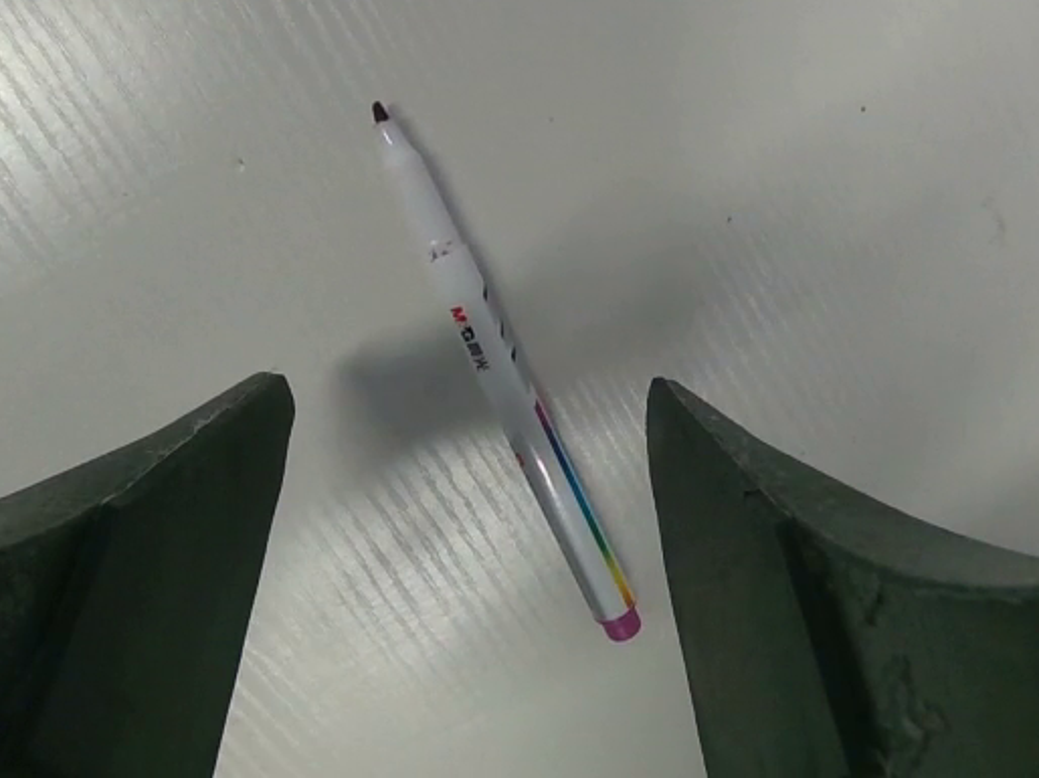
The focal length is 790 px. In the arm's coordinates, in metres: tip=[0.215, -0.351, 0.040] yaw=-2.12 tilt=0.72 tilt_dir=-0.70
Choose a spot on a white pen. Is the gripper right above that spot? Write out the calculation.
White pen: at (494, 354)
Where the gripper would land: (494, 372)
Gap right in the picture ≈ 0.000 m
Gap up in the picture ≈ 0.004 m
Picture right, in the arm's axes = (cos(yaw), sin(yaw)) = (cos(-2.12), sin(-2.12)) = (-0.522, -0.853)
Picture up, in the arm's axes = (-sin(yaw), cos(yaw)) = (0.853, -0.522)
Move = gap right × picture right + gap up × picture up = 0.000 × (-0.522, -0.853) + 0.004 × (0.853, -0.522) = (0.003, -0.002) m
Target = tip + move = (0.215, -0.351) + (0.003, -0.002) = (0.218, -0.353) m
Length of the move = √(0.003² + (-0.002)²) = 0.004 m
Lined up (within 0.02 m)? 0.004 < 0.02, so yes
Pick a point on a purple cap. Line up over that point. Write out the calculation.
Purple cap: at (625, 627)
Where the gripper would land: (494, 372)
Gap right in the picture ≈ 0.030 m
Gap up in the picture ≈ -0.063 m
Picture right, in the arm's axes = (cos(yaw), sin(yaw)) = (cos(-2.12), sin(-2.12)) = (-0.522, -0.853)
Picture up, in the arm's axes = (-sin(yaw), cos(yaw)) = (0.853, -0.522)
Move = gap right × picture right + gap up × picture up = 0.030 × (-0.522, -0.853) + (-0.063) × (0.853, -0.522) = (-0.069, 0.007) m
Target = tip + move = (0.215, -0.351) + (-0.069, 0.007) = (0.146, -0.344) m
Length of the move = √((-0.069)² + 0.007²) = 0.069 m
Lined up before the move (within 0.02 m)? 0.069 ≥ 0.02, so no
